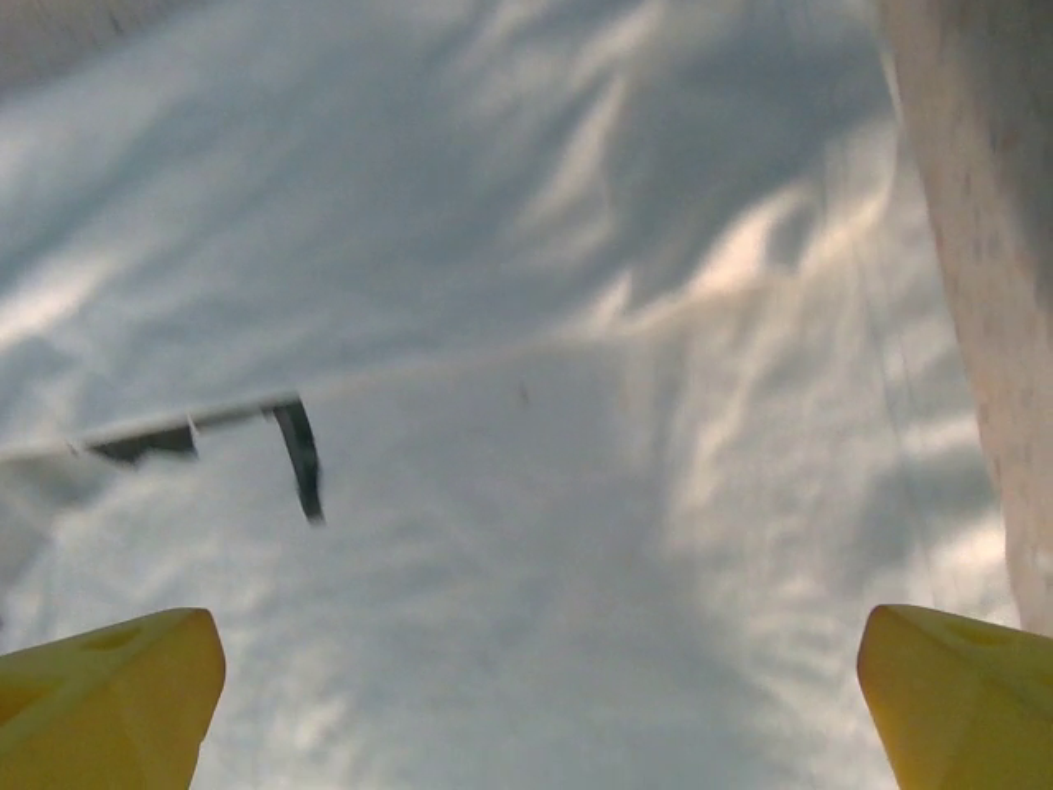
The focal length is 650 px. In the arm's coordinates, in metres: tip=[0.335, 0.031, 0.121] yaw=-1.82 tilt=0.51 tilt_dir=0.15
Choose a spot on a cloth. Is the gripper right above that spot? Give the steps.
Cloth: at (543, 496)
Where the gripper would land: (612, 515)
Error right in the image ≈ -0.022 m
Error up in the image ≈ 0.006 m
Image right, in the arm's axes = (cos(yaw), sin(yaw)) = (cos(-1.82), sin(-1.82)) = (-0.247, -0.969)
Image up, in the arm's axes = (-sin(yaw), cos(yaw)) = (0.969, -0.247)
Move = error right × image right + error up × image up = -0.022 × (-0.247, -0.969) + 0.006 × (0.969, -0.247) = (0.011, 0.020) m
Target = tip + move = (0.335, 0.031) + (0.011, 0.020) = (0.346, 0.051) m
Distance to move = √(0.011² + 0.020²) = 0.023 m
Lined up (within 0.02 m)? 0.023 ≥ 0.02, so no
